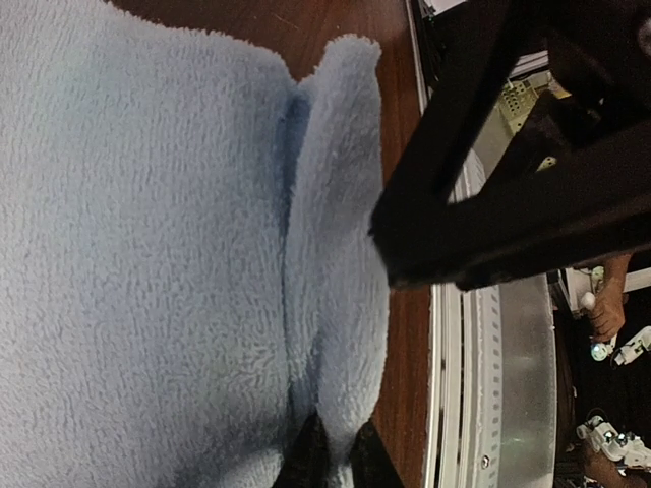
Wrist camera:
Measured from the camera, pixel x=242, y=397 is 3 inches away.
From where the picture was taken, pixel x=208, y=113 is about 3 inches away.
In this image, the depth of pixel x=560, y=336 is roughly 26 inches.
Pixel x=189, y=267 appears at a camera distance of 3 inches.
